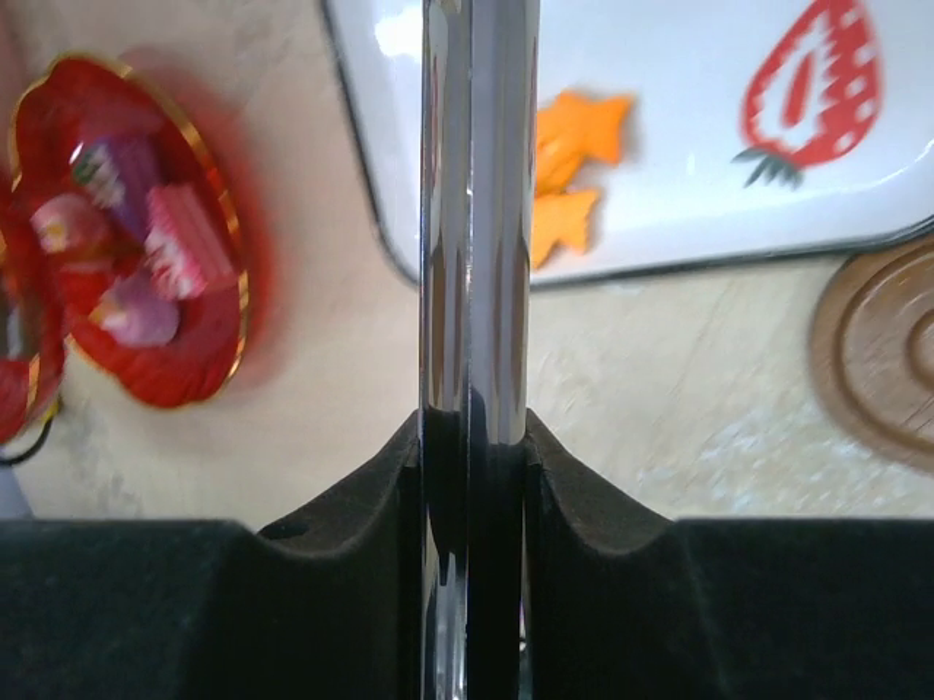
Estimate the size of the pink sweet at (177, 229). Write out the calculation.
True size: about 7.2 cm
Edge pixels: (162, 187), (201, 294)
Size in pixels = sqrt((201 - 162)^2 + (294 - 187)^2) = 114 px
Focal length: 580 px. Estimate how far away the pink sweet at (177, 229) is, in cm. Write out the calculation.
Distance = focal length * true size / size in pixels = 580 * 7.2 / 114 = 36.6 cm
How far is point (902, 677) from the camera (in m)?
0.029
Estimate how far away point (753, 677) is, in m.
0.029
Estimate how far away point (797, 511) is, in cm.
27.5
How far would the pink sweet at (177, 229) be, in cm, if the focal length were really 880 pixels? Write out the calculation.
Distance = focal length * true size / size in pixels = 880 * 7.2 / 114 = 55.6 cm
